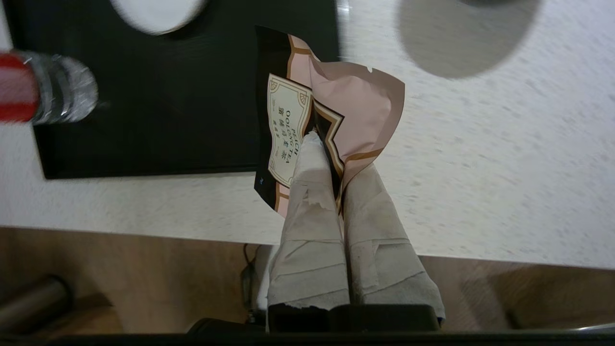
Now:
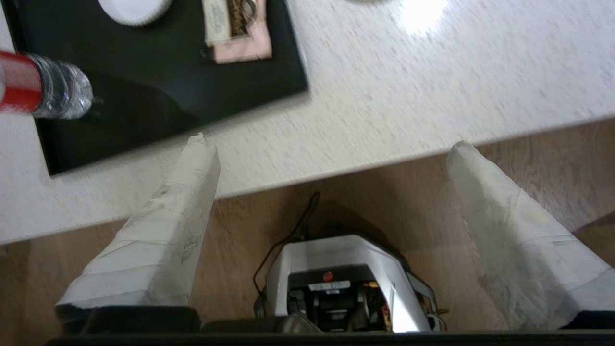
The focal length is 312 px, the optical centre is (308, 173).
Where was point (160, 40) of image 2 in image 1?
[182, 54]
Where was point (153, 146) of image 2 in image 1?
[161, 170]
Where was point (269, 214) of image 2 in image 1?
hidden
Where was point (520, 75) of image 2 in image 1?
[599, 204]
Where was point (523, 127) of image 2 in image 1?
[583, 260]
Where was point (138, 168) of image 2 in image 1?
[142, 189]
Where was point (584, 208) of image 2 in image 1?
hidden
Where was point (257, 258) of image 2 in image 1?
hidden
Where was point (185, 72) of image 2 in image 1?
[207, 100]
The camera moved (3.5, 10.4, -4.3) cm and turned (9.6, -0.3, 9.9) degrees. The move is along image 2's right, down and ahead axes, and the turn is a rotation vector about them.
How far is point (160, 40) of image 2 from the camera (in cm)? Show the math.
Match in image 1: (182, 54)
Lens distortion: small
Without the rotation = (182, 54) rotated by (-9.6, 0.3, -9.9) degrees = (176, 133)
Disparity in y = 133 - 40 = 93 px
Pixels from centre = 133 - 173 = -40 px
Depth = (focal length · move down - pixels from centre · move ahead) / disparity = (312 · 10.4 - (-40) · (-4.3)) / 93 = (3244.8 - 172) / 93 = 3072.8 / 93 = 33.0 cm
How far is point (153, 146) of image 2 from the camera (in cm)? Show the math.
Match in image 1: (161, 170)
Lens distortion: small
Without the rotation = (161, 170) rotated by (-9.6, 0.3, -9.9) degrees = (166, 248)
Disparity in y = 248 - 146 = 102 px
Pixels from centre = 248 - 173 = 75 px
Depth = (focal length · move down - pixels from centre · move ahead) / disparity = (312 · 10.4 - 75 · (-4.3)) / 102 = (3244.8 - (-322.5)) / 102 = 3567.3 / 102 = 35.0 cm
